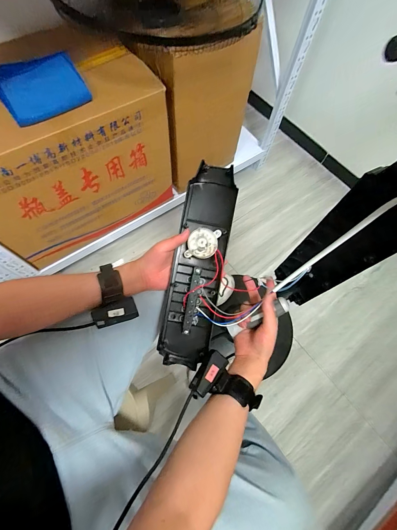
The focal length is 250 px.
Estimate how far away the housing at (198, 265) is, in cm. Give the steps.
Endpoints: (215, 166), (178, 364)
Real size: about 36.2 cm
Size in pixels = sqrt((215 - 178)^2 + (364 - 166)^2) = 201 px
Depth = focal length * real size / size in pixels = 250 * 36.2 / 201 = 45.0 cm
